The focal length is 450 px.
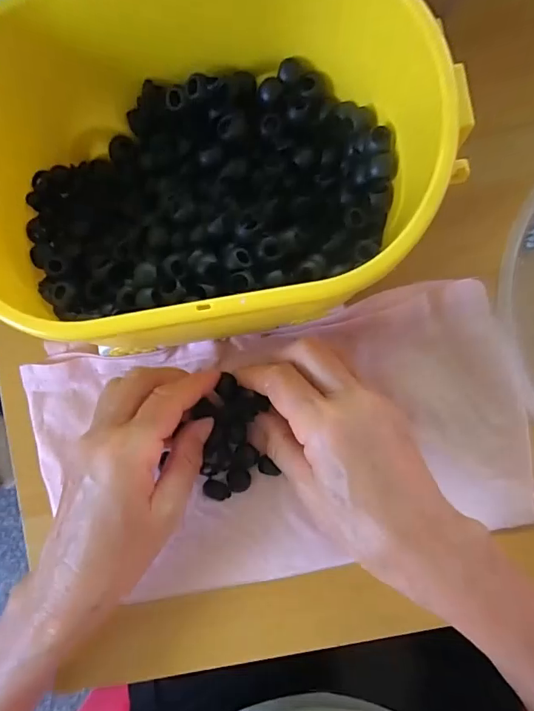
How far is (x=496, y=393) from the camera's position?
276 millimetres

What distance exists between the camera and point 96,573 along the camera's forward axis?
19.5cm

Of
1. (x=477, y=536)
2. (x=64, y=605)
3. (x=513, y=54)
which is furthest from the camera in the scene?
(x=513, y=54)

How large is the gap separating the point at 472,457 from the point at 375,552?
109 millimetres

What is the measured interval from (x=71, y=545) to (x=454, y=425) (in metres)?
0.230

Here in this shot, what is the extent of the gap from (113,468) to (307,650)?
0.177m

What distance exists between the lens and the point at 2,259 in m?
0.246

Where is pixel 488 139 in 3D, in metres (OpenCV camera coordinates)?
(0.215, -0.205, 0.498)

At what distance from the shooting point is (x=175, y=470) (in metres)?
0.233

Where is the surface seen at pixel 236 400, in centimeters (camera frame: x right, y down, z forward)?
(-1.9, 3.0, 27.8)

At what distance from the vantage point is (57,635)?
191 mm

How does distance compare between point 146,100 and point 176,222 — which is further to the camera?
point 146,100

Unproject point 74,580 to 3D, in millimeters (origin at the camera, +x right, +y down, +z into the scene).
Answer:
(-91, 106, 194)

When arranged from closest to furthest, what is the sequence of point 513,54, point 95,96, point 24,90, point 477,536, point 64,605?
point 64,605
point 477,536
point 24,90
point 95,96
point 513,54

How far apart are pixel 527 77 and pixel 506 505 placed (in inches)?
16.01

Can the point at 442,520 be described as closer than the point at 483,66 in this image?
Yes

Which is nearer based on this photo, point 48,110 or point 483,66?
point 48,110

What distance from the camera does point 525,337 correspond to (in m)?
0.303

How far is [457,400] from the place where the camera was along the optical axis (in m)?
0.285

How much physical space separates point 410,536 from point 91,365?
0.209 meters

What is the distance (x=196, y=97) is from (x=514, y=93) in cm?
35.0

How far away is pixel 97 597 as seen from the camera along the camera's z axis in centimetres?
19.5

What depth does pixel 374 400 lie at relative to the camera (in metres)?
0.222
